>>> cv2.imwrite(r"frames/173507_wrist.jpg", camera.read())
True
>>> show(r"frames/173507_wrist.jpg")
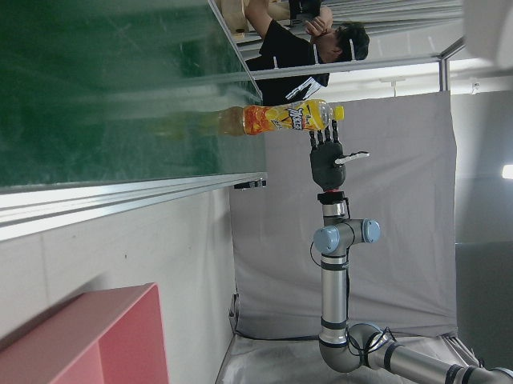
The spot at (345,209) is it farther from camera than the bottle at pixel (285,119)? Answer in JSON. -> {"estimate": true}
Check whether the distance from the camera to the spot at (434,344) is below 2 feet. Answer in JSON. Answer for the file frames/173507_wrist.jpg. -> {"estimate": false}
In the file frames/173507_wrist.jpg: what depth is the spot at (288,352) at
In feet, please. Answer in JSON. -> {"estimate_ft": 4.7}
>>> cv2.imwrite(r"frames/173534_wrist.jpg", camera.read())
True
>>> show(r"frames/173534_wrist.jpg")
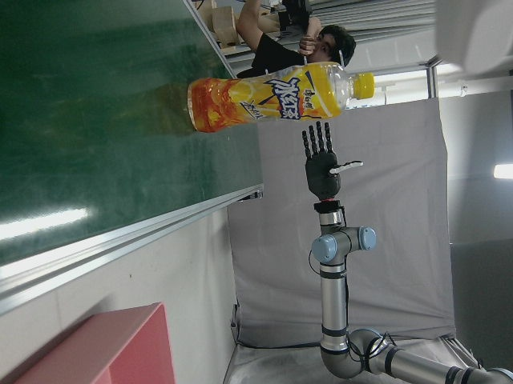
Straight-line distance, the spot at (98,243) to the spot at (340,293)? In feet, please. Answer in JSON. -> {"estimate_ft": 3.3}
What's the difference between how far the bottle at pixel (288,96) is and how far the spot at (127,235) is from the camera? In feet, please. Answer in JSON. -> {"estimate_ft": 0.6}
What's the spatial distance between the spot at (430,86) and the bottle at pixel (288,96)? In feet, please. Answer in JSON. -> {"estimate_ft": 4.3}
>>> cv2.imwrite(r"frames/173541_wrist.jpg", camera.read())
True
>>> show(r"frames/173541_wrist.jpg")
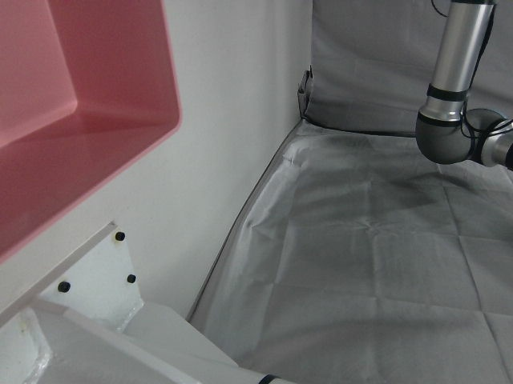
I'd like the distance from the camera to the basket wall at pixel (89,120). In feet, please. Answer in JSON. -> {"estimate_ft": 1.0}
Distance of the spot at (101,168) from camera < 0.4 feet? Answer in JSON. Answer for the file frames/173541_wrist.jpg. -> {"estimate": false}
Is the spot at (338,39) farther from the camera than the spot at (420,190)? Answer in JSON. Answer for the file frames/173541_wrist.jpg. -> {"estimate": true}
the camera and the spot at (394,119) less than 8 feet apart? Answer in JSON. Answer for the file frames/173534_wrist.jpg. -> {"estimate": true}
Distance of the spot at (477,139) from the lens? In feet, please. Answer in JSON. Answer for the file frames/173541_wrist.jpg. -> {"estimate_ft": 2.7}
